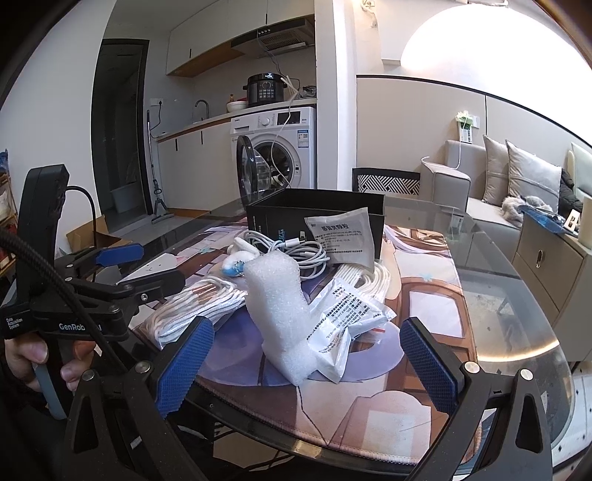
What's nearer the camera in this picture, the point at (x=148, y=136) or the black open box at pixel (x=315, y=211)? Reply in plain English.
The black open box at pixel (x=315, y=211) is nearer the lens.
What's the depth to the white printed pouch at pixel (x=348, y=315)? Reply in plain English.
The camera is 18.7 centimeters from the white printed pouch at pixel (x=348, y=315).
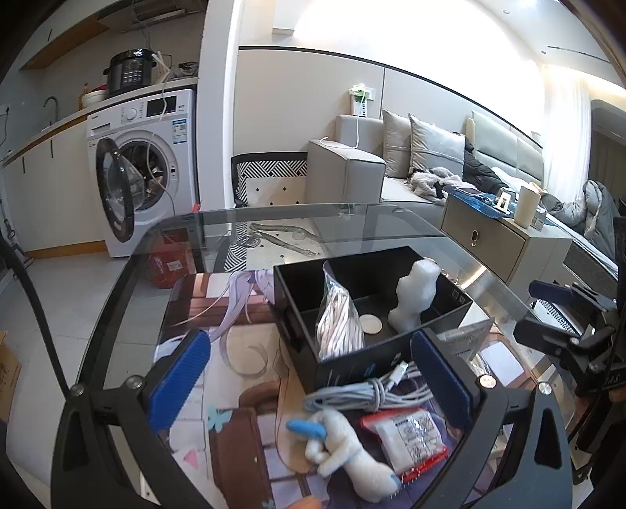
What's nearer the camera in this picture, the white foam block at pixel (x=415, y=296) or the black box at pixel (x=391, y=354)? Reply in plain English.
The black box is nearer the lens.
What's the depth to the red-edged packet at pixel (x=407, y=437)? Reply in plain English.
The camera is 13.9 centimeters from the red-edged packet at pixel (x=407, y=437).
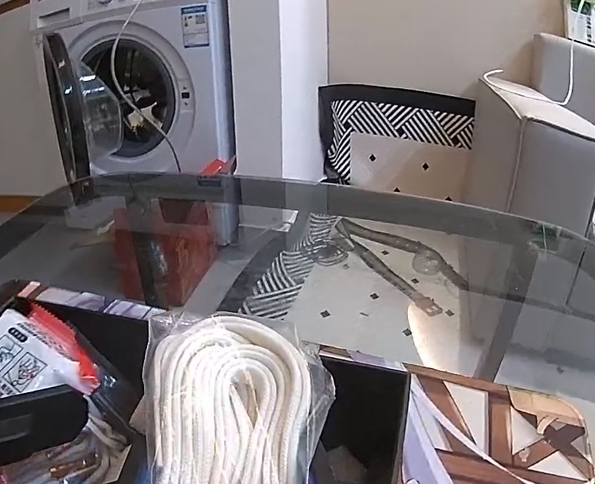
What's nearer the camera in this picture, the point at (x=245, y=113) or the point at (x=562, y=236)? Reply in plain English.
The point at (x=562, y=236) is nearer the lens.
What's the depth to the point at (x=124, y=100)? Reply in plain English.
The camera is 113.5 centimeters from the point at (x=124, y=100).
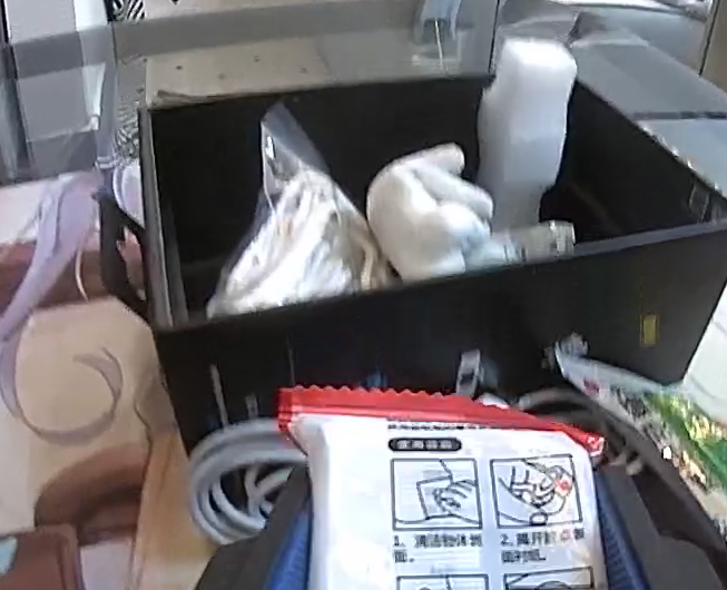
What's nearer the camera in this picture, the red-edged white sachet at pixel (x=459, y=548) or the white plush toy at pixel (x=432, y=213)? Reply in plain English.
The red-edged white sachet is nearer the lens.
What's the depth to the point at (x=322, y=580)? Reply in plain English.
The camera is 9.8 centimeters from the point at (x=322, y=580).
